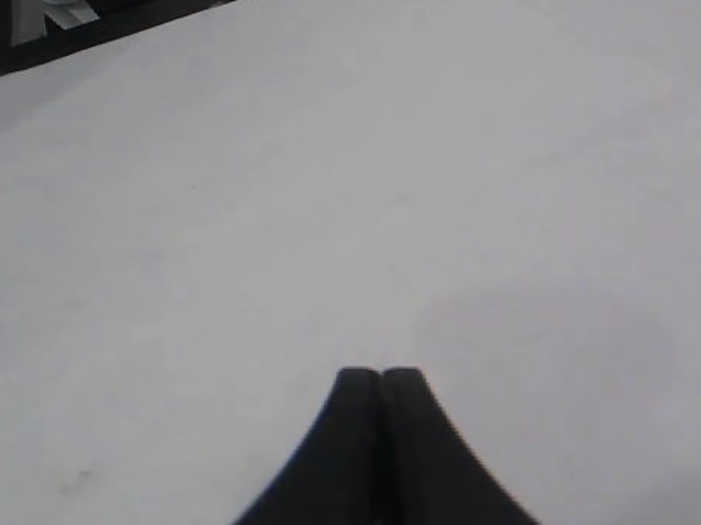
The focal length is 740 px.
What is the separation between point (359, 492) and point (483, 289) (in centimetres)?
22.3

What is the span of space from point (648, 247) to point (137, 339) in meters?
0.21

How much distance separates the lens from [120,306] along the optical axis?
32.7cm

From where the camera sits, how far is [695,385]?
0.25 m

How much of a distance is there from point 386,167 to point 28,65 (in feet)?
0.95

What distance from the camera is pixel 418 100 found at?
401 millimetres

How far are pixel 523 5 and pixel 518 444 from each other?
30.9cm

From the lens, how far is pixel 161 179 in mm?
388

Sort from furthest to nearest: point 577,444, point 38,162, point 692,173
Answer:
point 38,162, point 692,173, point 577,444

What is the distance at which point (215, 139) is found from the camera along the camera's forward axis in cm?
40.6

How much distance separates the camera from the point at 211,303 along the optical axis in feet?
1.05

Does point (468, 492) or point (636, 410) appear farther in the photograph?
point (636, 410)

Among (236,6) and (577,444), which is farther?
(236,6)

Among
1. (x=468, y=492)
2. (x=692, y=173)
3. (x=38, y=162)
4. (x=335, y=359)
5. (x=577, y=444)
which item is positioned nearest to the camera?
(x=468, y=492)

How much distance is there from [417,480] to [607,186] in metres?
0.27

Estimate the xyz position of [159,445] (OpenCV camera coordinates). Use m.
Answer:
(-0.068, 0.065, 0.274)

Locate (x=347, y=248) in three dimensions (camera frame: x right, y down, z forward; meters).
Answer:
(-0.001, -0.006, 0.328)

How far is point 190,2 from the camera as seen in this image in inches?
21.34

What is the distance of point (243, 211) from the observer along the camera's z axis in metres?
0.36

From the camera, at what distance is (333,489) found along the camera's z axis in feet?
0.27

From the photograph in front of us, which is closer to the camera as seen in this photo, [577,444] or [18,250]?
[577,444]

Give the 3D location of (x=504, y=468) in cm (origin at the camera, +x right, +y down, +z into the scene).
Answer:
(5.0, 6.6, 24.4)

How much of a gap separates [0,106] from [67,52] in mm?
67
